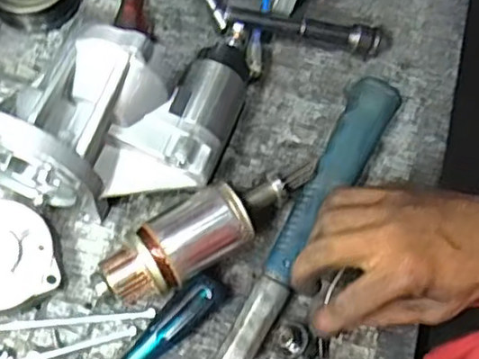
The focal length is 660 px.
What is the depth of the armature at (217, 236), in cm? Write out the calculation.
Edge pixels: (104, 296), (308, 166)
Actual size ≈ 17.5 cm
Apparent size = sqrt((308 - 104)^2 + (296 - 166)^2) = 242 px
Depth = focal length * actual size / apparent size = 660 * 17.5 / 242 = 47.7 cm
